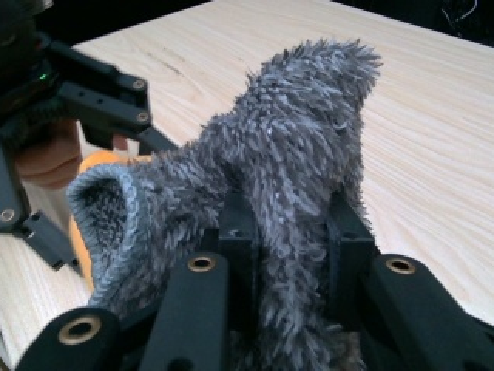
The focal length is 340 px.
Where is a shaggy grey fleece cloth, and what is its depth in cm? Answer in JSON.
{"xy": [274, 150], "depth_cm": 8.4}
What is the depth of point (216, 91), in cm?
40.3
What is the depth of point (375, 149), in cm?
31.4
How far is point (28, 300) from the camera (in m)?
0.228
